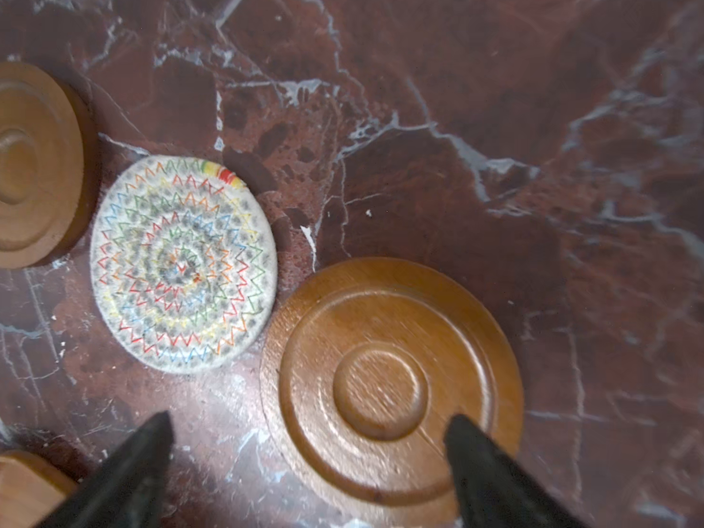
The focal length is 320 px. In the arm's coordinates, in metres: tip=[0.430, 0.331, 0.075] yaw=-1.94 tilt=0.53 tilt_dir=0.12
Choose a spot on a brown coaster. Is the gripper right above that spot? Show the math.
Brown coaster: pixel (388, 354)
Where the gripper would land: (331, 362)
Offset right in the image ≈ 0.025 m
Offset up in the image ≈ 0.005 m
Image right, in the arm's axes = (cos(yaw), sin(yaw)) = (cos(-1.94), sin(-1.94)) = (-0.361, -0.933)
Image up, in the arm's axes = (-sin(yaw), cos(yaw)) = (0.933, -0.361)
Move = offset right · image right + offset up · image up = 0.025 · (-0.361, -0.933) + 0.005 · (0.933, -0.361) = (-0.004, -0.025) m
New position = tip + move = (0.430, 0.331) + (-0.004, -0.025) = (0.426, 0.306) m
Distance to move = √((-0.004)² + (-0.025)²) = 0.025 m
Lined up (within 0.02 m)? 0.025 ≥ 0.02, so no
